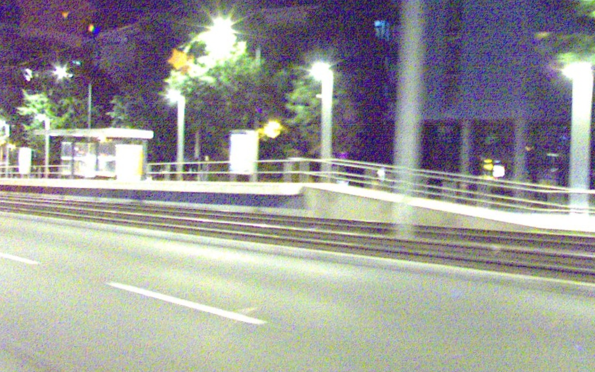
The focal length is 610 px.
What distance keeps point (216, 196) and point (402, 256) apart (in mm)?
16747

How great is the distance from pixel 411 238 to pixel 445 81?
3772 cm

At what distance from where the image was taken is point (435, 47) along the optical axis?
49.4 metres

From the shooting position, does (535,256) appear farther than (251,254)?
No

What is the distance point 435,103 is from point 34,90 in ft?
157

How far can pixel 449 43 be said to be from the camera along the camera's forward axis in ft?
161

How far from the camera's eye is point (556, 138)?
2028 inches

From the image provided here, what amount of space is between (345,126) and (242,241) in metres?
26.4

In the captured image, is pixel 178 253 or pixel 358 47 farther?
pixel 358 47

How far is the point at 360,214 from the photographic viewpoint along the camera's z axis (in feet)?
64.1

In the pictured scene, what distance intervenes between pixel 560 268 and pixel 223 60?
3675 centimetres

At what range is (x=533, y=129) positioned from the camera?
2098 inches

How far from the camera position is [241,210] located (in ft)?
80.5

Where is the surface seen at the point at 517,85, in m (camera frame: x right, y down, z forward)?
(16.30, -7.20, 43.44)

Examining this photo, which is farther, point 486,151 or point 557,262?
point 486,151

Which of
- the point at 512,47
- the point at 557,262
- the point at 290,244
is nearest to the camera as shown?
the point at 557,262

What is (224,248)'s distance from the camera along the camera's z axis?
466 inches

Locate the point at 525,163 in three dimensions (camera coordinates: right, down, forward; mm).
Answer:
(17160, -1593, 44043)

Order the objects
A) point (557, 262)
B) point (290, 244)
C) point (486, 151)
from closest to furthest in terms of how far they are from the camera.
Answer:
point (557, 262), point (290, 244), point (486, 151)

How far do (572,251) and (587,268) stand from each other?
6.80ft

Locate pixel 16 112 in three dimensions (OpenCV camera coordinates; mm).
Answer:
(-34301, -8946, 80400)

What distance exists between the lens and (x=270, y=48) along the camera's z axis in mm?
47045

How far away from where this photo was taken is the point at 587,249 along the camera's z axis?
10988 mm
